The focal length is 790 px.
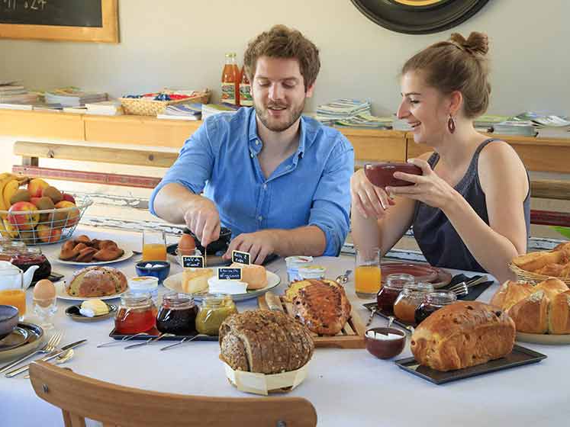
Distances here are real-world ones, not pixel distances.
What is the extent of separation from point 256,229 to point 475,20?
5.26 feet

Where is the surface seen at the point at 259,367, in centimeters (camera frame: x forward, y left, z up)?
(128, 4, -25)

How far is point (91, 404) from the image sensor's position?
3.45 feet

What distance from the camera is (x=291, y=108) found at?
2.54 metres

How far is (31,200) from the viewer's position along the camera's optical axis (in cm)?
233

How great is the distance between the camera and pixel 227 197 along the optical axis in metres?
2.62

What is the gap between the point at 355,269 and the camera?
1.89 meters

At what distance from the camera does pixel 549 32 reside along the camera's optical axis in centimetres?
342

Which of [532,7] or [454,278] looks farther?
[532,7]

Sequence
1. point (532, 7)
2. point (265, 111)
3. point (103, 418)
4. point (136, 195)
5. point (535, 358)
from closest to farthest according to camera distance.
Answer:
1. point (103, 418)
2. point (535, 358)
3. point (265, 111)
4. point (532, 7)
5. point (136, 195)

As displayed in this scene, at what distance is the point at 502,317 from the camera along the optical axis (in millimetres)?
1453

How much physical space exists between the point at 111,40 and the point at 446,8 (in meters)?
1.83

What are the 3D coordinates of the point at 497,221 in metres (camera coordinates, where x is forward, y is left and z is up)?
(2.09, -0.56, -0.02)

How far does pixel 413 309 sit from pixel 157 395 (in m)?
0.75

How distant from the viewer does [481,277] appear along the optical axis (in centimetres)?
198

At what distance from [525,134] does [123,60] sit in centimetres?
220

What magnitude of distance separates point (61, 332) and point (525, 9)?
8.61ft

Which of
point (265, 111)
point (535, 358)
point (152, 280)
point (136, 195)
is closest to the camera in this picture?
point (535, 358)

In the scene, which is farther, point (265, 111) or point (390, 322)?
point (265, 111)

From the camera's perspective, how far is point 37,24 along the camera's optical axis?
4.43 metres

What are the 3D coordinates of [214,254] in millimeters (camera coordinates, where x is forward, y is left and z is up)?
(2153, 194, -112)

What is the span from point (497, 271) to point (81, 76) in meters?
3.12

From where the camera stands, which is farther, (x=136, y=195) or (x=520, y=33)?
(x=136, y=195)
